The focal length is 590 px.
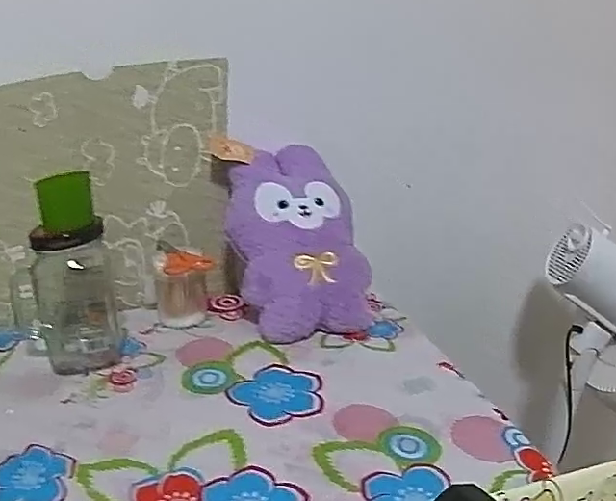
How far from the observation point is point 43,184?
0.493 metres

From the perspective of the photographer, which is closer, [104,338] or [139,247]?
[104,338]

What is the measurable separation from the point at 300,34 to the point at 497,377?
1.962 ft

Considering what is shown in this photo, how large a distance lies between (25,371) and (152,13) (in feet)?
1.308

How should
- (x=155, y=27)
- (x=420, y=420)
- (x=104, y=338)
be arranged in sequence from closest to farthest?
(x=420, y=420)
(x=104, y=338)
(x=155, y=27)

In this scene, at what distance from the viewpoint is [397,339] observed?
1.955 feet

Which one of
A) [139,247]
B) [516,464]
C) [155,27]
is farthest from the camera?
[139,247]

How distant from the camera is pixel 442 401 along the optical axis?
1.601ft

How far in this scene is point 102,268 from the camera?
0.525 m

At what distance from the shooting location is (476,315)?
855 millimetres

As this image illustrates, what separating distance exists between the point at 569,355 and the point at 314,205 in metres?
0.403

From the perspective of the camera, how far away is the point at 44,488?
1.223ft

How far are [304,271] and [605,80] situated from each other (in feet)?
1.919

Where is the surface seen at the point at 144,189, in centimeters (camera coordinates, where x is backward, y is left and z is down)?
(-64.7, 17.8, -7.4)

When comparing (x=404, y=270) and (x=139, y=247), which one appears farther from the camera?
(x=404, y=270)

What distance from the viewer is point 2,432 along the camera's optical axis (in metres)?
0.440

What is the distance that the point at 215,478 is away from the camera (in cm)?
38.8

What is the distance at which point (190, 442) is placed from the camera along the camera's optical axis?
1.411ft

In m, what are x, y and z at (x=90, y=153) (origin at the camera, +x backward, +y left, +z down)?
(-0.616, 0.230, -0.116)

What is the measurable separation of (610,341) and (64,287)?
67.7 cm

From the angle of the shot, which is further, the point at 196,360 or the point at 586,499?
the point at 196,360

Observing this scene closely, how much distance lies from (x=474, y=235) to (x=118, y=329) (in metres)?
0.496

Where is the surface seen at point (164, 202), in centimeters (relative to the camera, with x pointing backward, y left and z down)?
(-65.9, 15.9, -5.8)
